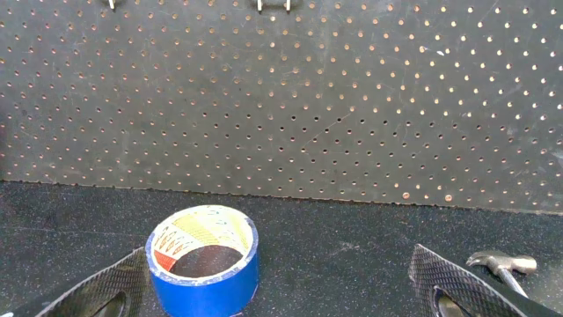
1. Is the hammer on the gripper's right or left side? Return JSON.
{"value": "right"}
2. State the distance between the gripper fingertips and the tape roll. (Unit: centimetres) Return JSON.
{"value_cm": 19.7}
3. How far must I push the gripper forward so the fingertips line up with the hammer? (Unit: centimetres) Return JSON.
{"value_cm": 11.9}
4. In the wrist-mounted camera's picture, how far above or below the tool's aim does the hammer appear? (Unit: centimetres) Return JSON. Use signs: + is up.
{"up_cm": -13.6}
